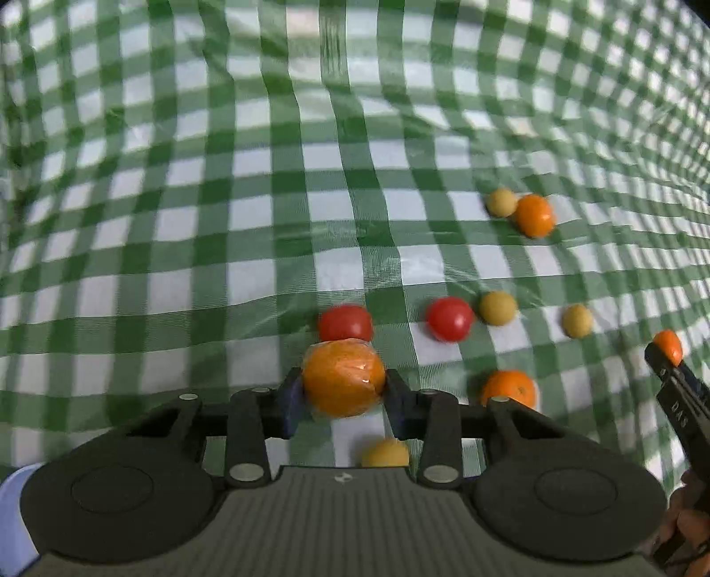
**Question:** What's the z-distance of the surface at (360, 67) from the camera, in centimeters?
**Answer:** Around 27.1 cm

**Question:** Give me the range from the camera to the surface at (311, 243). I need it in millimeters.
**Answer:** Around 229 mm

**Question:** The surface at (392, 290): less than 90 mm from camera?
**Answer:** Nope

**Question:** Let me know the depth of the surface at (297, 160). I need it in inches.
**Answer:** Around 10.2 in

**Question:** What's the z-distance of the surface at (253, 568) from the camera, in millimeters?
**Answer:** Around 35 mm

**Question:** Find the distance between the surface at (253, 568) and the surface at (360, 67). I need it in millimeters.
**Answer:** Around 357 mm

